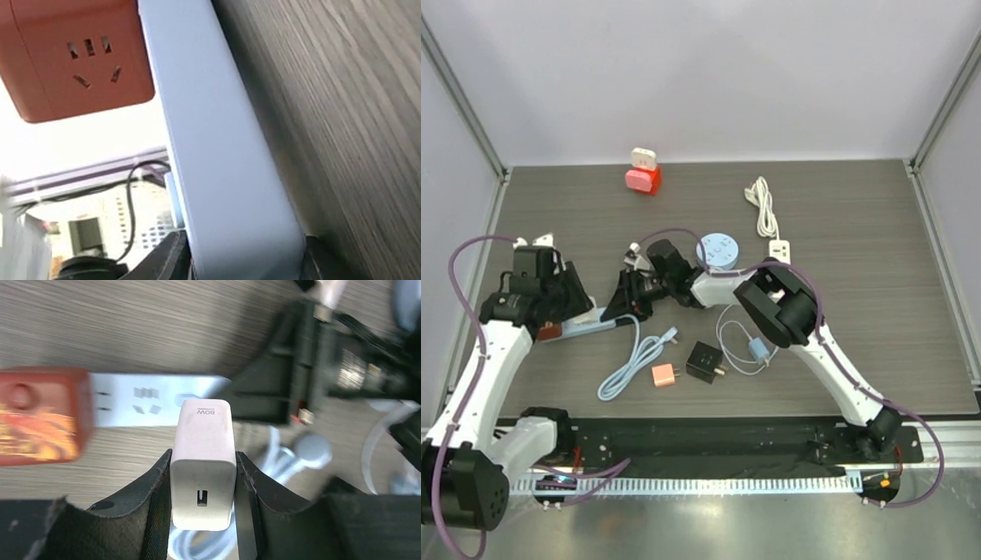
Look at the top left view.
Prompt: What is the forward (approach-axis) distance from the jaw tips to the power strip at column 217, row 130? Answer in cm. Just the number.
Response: 1.6

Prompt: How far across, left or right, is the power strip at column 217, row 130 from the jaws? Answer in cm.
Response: left: 0.8

